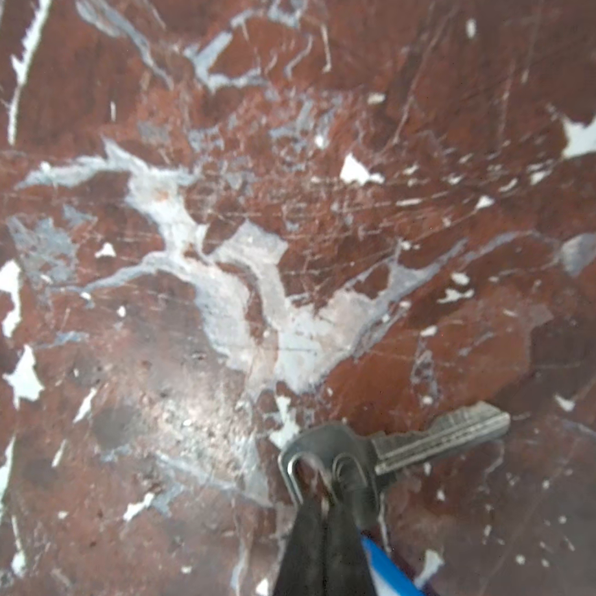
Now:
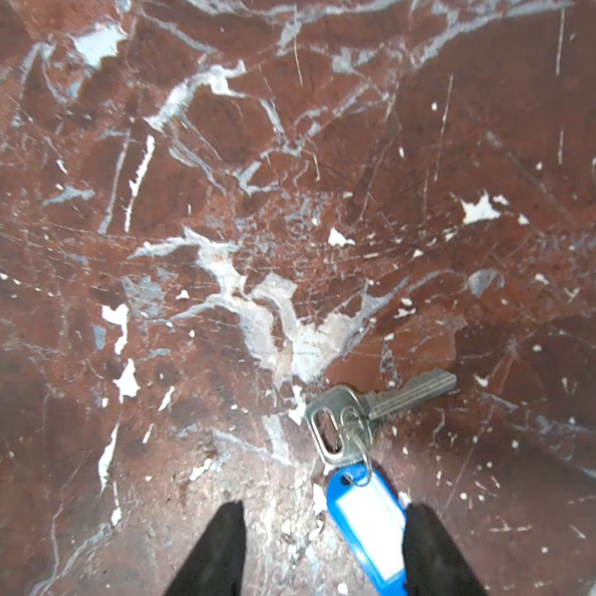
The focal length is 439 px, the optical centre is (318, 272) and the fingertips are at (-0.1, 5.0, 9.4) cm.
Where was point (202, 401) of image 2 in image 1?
[139, 412]
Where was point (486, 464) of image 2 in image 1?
[557, 518]
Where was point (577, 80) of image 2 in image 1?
out of view
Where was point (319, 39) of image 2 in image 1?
out of view
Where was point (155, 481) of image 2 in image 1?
[74, 519]
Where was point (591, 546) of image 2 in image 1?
out of view
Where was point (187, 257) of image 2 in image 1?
[111, 191]
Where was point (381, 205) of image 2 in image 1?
[431, 120]
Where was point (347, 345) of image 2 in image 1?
[362, 340]
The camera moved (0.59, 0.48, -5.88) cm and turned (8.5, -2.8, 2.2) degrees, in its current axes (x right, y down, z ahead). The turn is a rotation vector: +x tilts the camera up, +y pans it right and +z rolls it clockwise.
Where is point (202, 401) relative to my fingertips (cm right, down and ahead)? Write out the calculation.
In image 1: (139, 412)
Lens distortion: small
Without the rotation = (139, 412) rotated by (-8.5, 2.8, -2.2) degrees = (160, 491)
Parallax in y = 491 - 401 = 90 px
Pixels from centre = 491 - 272 = 219 px
Depth = (focal length × move down - pixels from centre × move ahead) / parallax = (439 × 0.48 - 219 × (-5.88)) / 90 = (210.72 - (-1287.72)) / 90 = 1498.44 / 90 = 16.6 cm
Right of the camera ≈ -4.4 cm
Down from the camera ≈ 4.6 cm
Offset = (right, down, depth) - fingertips = (-4.4, 4.6, 16.6) - (-0.1, 5.0, 9.4) = (-4.3, -0.4, 7.2) cm
Would closing now pinch that exact spot? no
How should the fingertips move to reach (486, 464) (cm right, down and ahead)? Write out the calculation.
In image 1: (557, 518)
Lens distortion: small
Without the rotation = (557, 518) rotated by (-8.5, 2.8, -2.2) degrees = (625, 610)
Parallax in y = 610 - 464 = 146 px
Pixels from centre = 610 - 272 = 338 px
Depth = (focal length × move down - pixels from centre × move ahead) / parallax = (439 × 0.48 - 338 × (-5.88)) / 146 = (210.72 - (-1987.44)) / 146 = 2198.16 / 146 = 15.1 cm
Right of the camera ≈ 5.8 cm
Down from the camera ≈ 6.2 cm
Offset = (right, down, depth) - fingertips = (5.8, 6.2, 15.1) - (-0.1, 5.0, 9.4) = (5.9, 1.2, 5.7) cm
Would closing now pinch that exact spot? no
